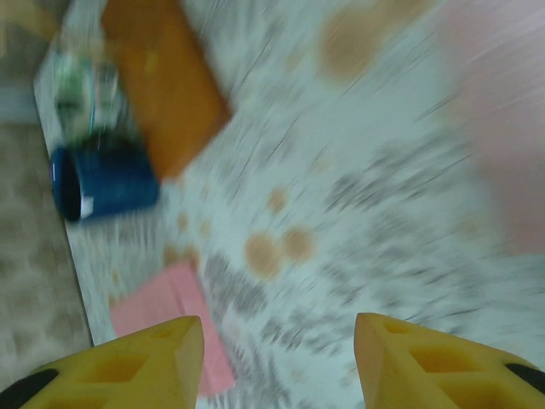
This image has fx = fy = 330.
**Question:** How much more forward travel do the fingers need to be level with the pink sheet at pixel (182, 298)?
**Answer:** 19.3 cm

**Question:** Estimate how far the pink sheet at pixel (182, 298) sits to the left or right of the gripper tips.
**Answer:** left by 9.2 cm

